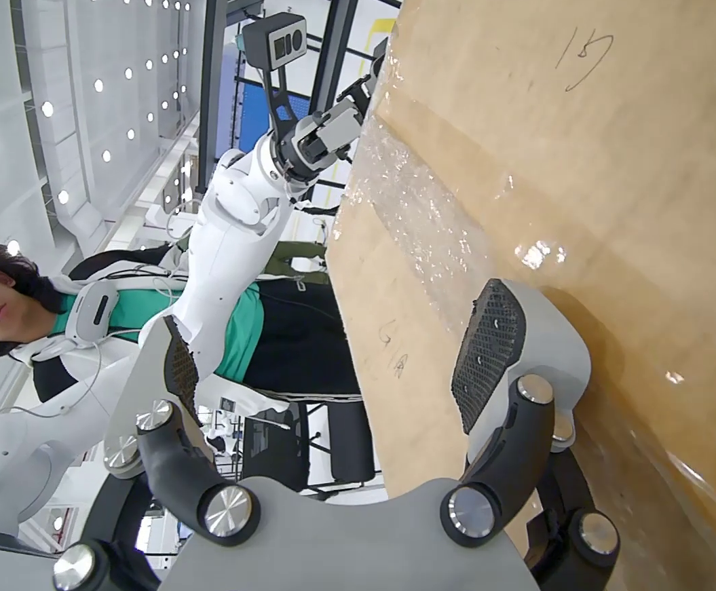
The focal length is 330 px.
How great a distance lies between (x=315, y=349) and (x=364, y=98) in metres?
0.693

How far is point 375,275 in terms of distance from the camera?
0.208 m

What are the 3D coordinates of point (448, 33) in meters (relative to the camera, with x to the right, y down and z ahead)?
(0.040, -0.120, 0.141)

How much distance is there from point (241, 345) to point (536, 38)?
0.858 meters

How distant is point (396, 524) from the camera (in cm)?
5.8

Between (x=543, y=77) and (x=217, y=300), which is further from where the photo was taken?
(x=217, y=300)

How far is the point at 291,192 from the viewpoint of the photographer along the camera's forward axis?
39.3cm

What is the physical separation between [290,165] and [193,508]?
0.346 metres

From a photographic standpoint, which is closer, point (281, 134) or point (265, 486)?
point (265, 486)

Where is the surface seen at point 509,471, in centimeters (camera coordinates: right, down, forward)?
(2.8, 3.4, 6.1)

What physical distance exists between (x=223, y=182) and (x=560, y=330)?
42.4 cm

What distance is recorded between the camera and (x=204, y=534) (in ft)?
0.189

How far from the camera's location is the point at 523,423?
2.55 inches

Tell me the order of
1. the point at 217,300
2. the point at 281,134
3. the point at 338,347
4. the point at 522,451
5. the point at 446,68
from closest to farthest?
the point at 522,451 → the point at 446,68 → the point at 281,134 → the point at 217,300 → the point at 338,347

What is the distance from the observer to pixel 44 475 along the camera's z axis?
39.8 centimetres

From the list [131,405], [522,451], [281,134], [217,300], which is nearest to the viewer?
[522,451]

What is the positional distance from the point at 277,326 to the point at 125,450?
2.751ft

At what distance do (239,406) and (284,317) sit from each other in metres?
0.245

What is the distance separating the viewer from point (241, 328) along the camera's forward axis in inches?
33.29

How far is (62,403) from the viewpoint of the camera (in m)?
0.437

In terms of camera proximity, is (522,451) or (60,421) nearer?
(522,451)

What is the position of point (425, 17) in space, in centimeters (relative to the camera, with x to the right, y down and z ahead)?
(3.4, -14.5, 16.0)

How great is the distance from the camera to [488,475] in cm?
6.1
